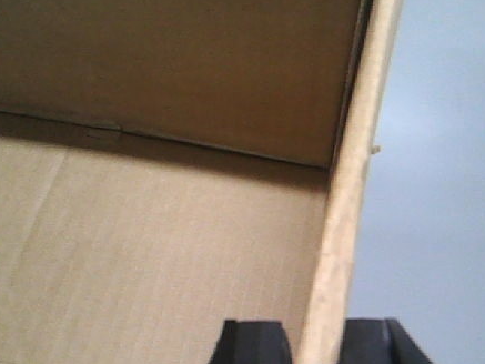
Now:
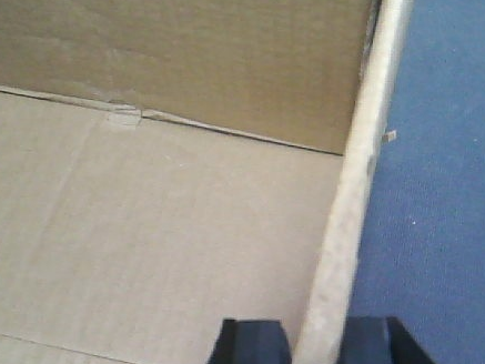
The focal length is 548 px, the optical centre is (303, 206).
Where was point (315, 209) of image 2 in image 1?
[300, 222]
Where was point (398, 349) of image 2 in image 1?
on the gripper
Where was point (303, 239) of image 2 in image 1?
[289, 253]
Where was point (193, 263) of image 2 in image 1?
[178, 281]
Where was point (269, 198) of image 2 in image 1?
[253, 212]
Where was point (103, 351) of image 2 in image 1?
out of view
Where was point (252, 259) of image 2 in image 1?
[238, 275]
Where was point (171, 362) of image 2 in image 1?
out of view
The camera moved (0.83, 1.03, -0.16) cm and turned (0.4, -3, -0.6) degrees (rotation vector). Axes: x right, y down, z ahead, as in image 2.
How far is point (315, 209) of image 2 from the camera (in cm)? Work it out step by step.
In image 1: (300, 222)
Lens distortion: small
With the camera's turn undone = (300, 222) rotated by (-0.4, 3, 0.6) degrees = (329, 226)
Parallax in y = 226 − 209 = 17 px
Pixels from centre = 226 − 206 = 20 px
Depth = (focal length × move down − pixels from centre × move ahead) ÷ parallax = (548 × 1.03 − 20 × (-0.16)) ÷ 17 = (564.44 − (-3.2)) ÷ 17 = 567.64 ÷ 17 = 33.4 cm
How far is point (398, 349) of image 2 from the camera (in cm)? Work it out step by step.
In image 1: it moves with the camera, so can't triangulate
Depth by eye ≈ 9.6 cm
